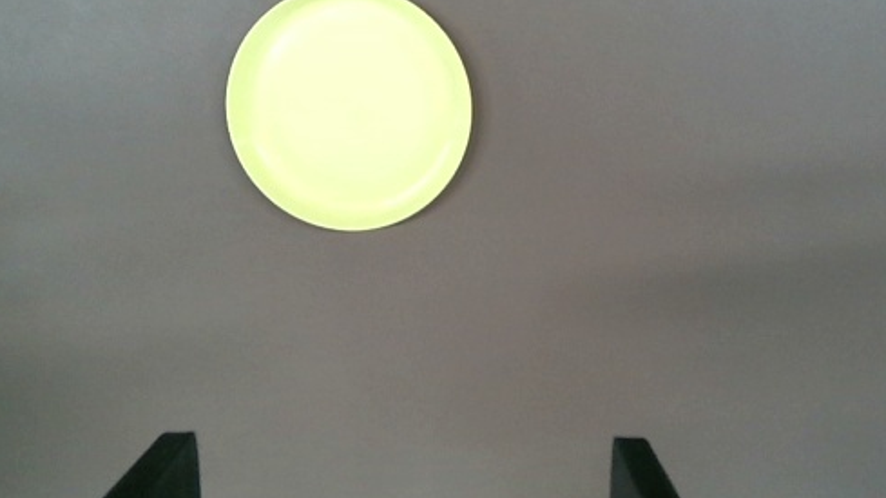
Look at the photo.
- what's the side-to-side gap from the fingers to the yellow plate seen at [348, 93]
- 0.069 m to the left.
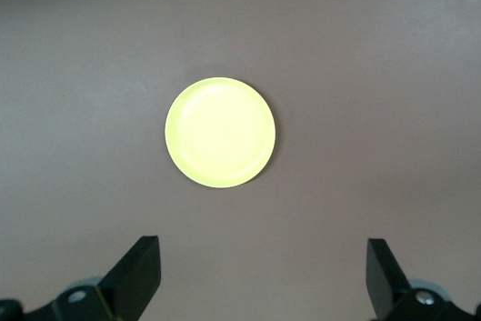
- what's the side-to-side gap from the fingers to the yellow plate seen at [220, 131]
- 0.103 m to the left.
